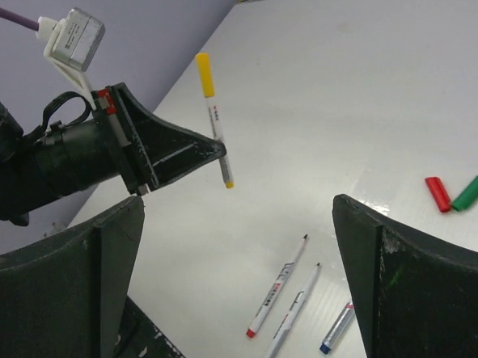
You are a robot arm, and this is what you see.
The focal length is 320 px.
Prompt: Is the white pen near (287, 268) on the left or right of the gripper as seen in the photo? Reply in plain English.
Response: My answer: right.

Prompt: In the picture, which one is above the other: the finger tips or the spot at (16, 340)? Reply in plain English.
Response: The finger tips appear above the spot at (16, 340) in the picture.

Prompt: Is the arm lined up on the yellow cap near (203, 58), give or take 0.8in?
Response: Nope

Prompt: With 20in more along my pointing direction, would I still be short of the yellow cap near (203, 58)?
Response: Nope

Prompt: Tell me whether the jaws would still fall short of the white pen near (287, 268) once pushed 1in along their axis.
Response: Yep

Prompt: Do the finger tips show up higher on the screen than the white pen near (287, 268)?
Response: Yep.

